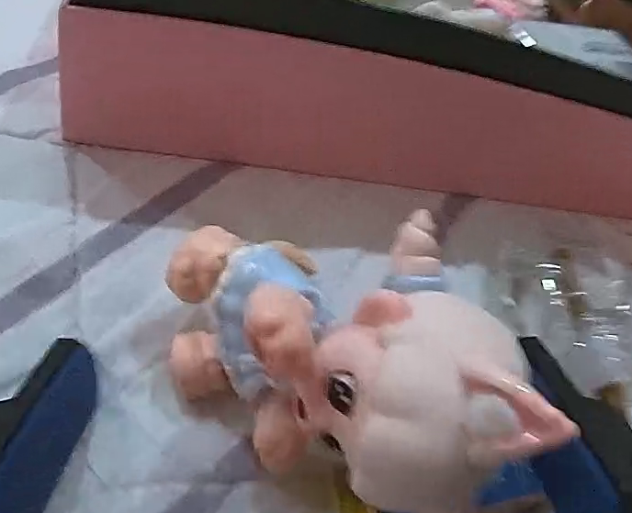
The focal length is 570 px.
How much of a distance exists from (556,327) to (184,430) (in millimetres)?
108

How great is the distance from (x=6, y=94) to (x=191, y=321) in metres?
0.092

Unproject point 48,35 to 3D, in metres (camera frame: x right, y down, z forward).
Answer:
(-0.093, -0.075, 0.169)

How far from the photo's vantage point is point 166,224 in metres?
0.143

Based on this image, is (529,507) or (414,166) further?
(414,166)

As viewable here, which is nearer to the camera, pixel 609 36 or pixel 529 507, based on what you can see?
pixel 529 507

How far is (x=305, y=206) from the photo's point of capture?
161mm

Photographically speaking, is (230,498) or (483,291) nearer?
(230,498)

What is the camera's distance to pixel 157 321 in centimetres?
12.6

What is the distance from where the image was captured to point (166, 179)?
0.151 meters

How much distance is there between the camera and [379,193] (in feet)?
0.570

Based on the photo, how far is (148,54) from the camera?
0.129m

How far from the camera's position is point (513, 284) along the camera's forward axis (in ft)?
0.548

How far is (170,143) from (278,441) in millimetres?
89

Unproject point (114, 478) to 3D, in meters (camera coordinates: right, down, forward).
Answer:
(-0.040, 0.046, 0.103)

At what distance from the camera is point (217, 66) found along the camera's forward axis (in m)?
0.135

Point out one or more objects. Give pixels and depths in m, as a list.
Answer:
- pink plush pig (400, 412): 0.089 m

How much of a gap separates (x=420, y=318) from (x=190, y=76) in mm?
85
